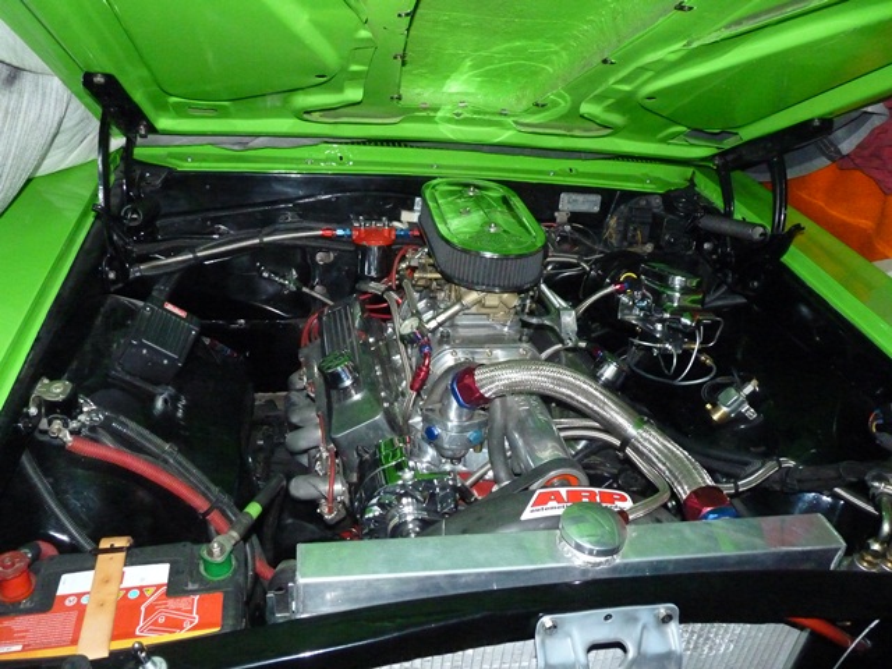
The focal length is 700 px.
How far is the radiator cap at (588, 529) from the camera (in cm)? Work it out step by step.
Opposite edges: (558, 532), (627, 532)
Physical size ≈ 7.4 cm
Size in the image = 627 - 558 = 69 px
Depth = focal length × physical size / size in the image = 700 × 7.4 / 69 = 75.1 cm
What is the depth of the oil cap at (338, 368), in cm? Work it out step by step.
Opposite edges: (330, 354), (347, 388)
Physical size ≈ 6.3 cm
Size in the image = √((347 - 330)² + (388 - 354)²) = 38 px
Depth = focal length × physical size / size in the image = 700 × 6.3 / 38 = 116.1 cm
